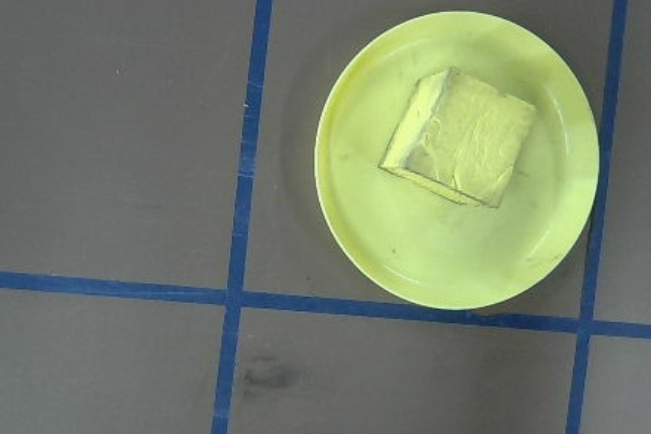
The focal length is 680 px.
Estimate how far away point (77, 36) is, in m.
0.404
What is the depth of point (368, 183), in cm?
42.9
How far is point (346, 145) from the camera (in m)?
0.427
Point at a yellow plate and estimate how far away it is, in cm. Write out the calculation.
Pixel: (440, 253)
Edges: (456, 12), (456, 307)
Size in the image = 307 − 12 = 295 px
Actual size ≈ 18.4 cm
Depth = focal length × actual size ÷ size in the image = 680 × 18.4 ÷ 295 = 42.4 cm
